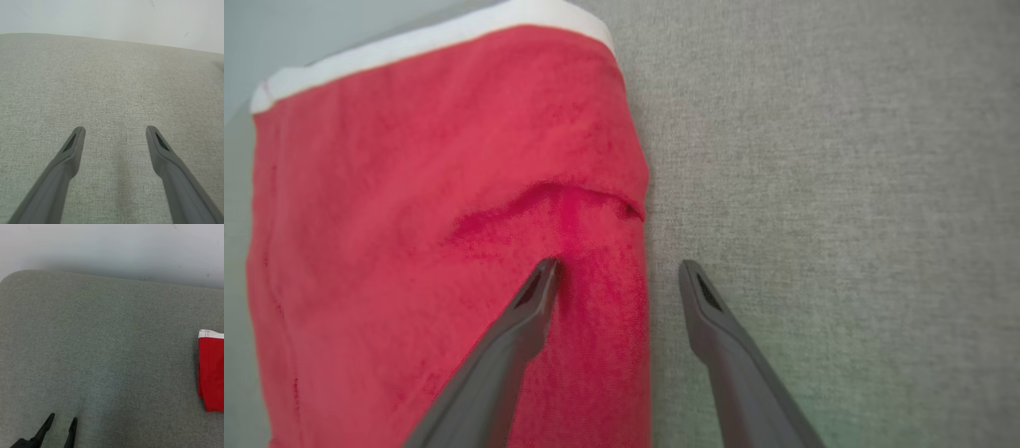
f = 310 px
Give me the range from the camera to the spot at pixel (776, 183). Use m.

0.11 meters

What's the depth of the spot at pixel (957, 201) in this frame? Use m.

0.09 meters

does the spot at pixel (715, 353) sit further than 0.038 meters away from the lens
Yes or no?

yes

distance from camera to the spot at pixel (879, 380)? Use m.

0.09 meters

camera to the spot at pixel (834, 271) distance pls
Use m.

0.10 meters

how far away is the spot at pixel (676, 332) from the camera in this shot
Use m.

0.11 meters

